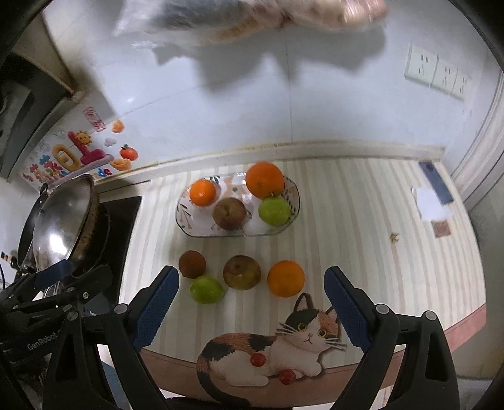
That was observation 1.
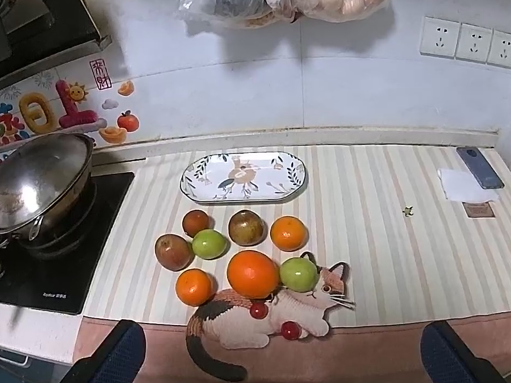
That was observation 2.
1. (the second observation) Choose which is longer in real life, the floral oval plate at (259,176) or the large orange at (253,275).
The floral oval plate.
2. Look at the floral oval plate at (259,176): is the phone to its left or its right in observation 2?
Right.
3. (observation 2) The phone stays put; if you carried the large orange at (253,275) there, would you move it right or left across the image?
Right.
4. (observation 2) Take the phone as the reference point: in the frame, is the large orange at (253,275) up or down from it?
Down.
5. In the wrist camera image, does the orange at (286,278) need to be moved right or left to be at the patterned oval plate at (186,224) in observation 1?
Left.
